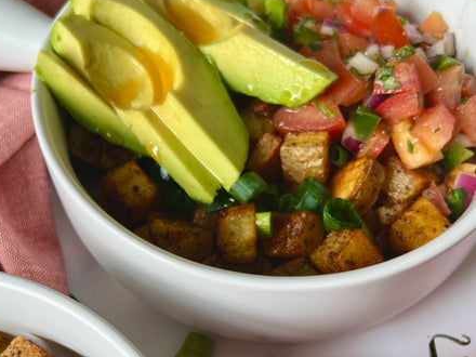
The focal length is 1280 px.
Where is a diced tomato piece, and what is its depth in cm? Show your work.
Position in the image: (312, 118)
Edges: (274, 118), (343, 117)
Size in pixels = √((343 - 274)² + (118 - 117)²) = 69 px
Physical size ≈ 2.2 cm
Distance = focal length × physical size / size in pixels = 1280 × 2.2 / 69 = 40.8 cm
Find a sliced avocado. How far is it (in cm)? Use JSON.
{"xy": [176, 71], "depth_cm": 39.9}
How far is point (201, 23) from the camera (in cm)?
41.7
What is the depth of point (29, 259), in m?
0.44
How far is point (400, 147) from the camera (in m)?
0.42
